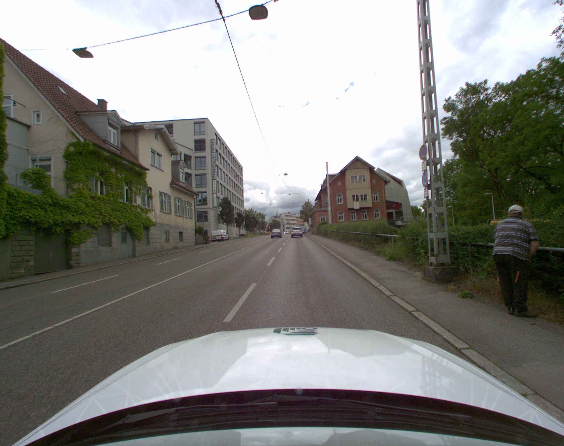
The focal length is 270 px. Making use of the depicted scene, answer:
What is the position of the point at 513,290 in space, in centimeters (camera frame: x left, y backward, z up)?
(-360, -404, -104)

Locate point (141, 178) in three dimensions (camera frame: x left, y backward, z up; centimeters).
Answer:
(1085, -2150, 338)

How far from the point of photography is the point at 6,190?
11.2 m

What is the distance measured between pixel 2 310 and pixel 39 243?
325 inches

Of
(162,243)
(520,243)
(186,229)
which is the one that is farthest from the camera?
(186,229)

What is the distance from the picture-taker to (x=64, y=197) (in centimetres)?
1428

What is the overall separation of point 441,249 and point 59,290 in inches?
422

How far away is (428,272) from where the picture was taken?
639cm

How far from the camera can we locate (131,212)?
64.8ft

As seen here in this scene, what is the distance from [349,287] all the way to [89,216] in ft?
51.3

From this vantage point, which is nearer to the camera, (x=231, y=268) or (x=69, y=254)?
(x=231, y=268)

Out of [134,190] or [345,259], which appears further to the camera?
[134,190]

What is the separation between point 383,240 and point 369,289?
267 inches

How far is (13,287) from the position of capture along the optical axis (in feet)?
32.4

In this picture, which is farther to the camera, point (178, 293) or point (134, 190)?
point (134, 190)

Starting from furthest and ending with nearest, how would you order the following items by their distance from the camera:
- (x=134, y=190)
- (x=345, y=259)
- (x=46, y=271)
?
(x=134, y=190), (x=46, y=271), (x=345, y=259)

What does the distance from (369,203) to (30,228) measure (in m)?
45.5

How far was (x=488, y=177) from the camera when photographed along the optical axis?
3293 centimetres

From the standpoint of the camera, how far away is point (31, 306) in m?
6.52

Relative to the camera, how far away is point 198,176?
53.6m

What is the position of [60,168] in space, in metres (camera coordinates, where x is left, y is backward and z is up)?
(12.06, -15.23, 2.93)

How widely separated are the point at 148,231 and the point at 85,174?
7129mm

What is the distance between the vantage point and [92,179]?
16311 millimetres
